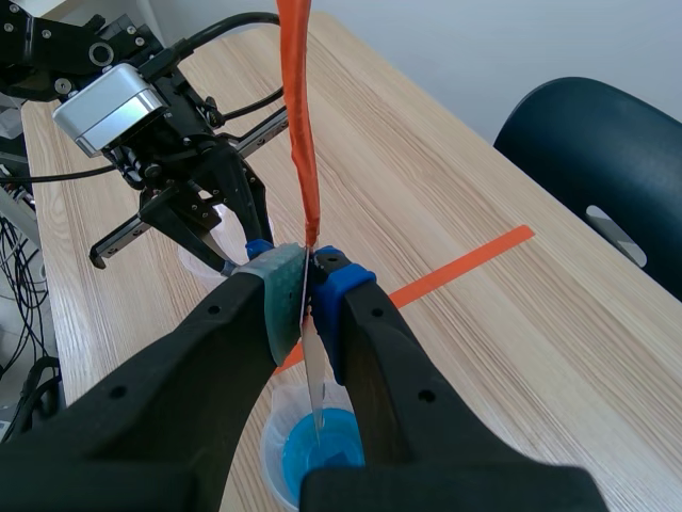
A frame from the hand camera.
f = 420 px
Question: Relative to the camera, is pixel [36, 111] farther off than pixel [591, 410]?
Answer: yes

Question: Compute the depth of pixel [461, 92] in camera coordinates. Measure in inches.
Answer: 39.9 inches

Question: Which object, pixel [334, 28] or pixel [557, 440], has more distance to the camera?
Answer: pixel [334, 28]

